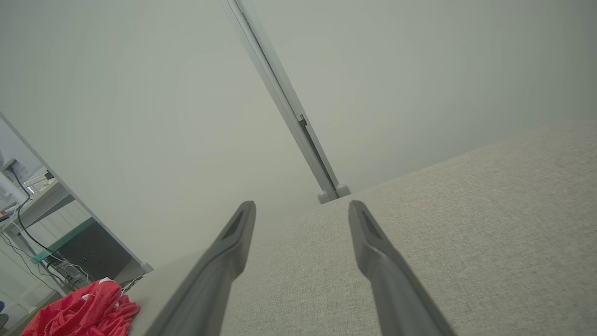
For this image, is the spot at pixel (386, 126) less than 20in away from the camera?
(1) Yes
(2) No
2

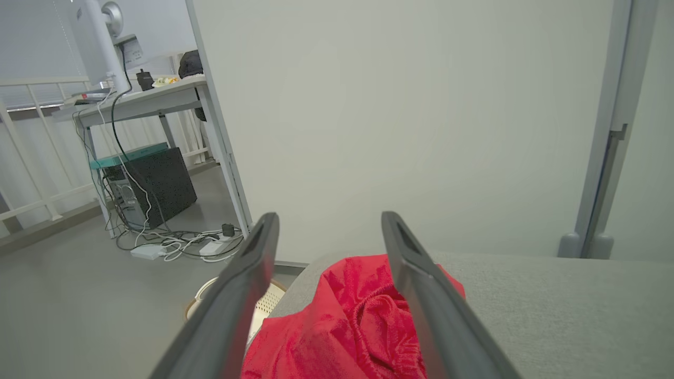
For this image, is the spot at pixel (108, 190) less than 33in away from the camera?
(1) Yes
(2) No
2

